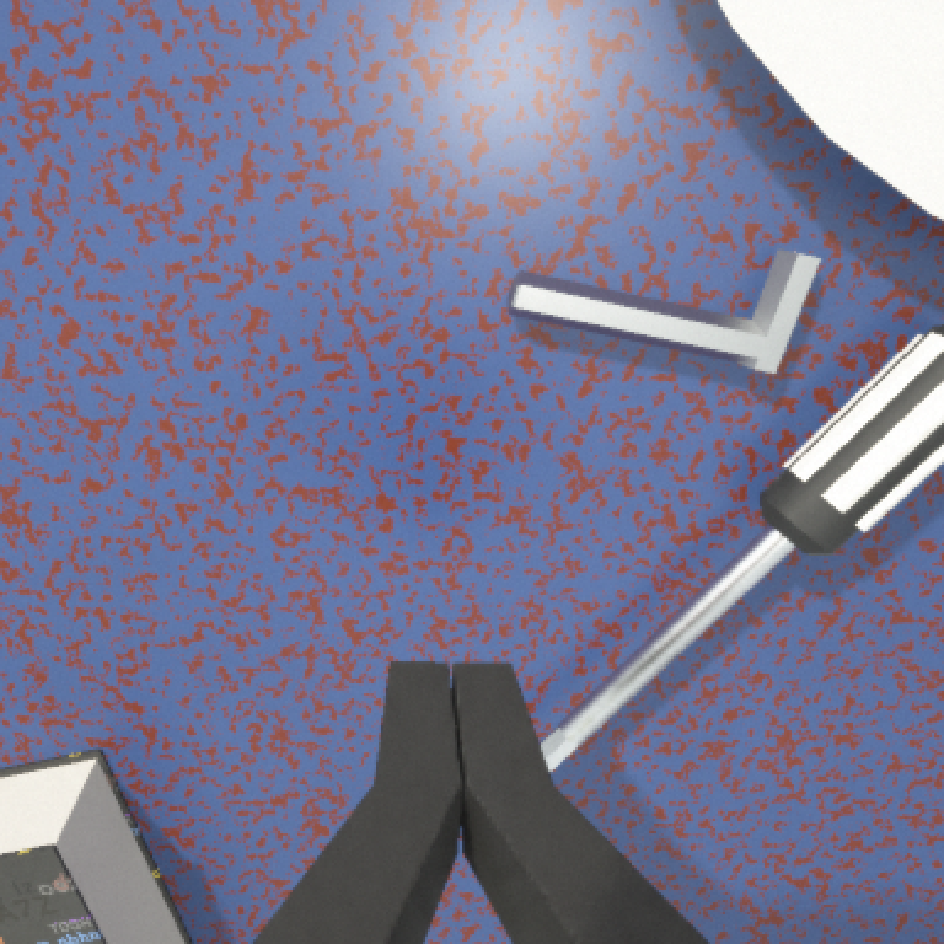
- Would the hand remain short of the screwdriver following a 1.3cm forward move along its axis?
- Yes
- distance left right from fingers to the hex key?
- That's 4.1cm to the right.
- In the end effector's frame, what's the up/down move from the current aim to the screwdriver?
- That's 2.7cm up, gripper frame.
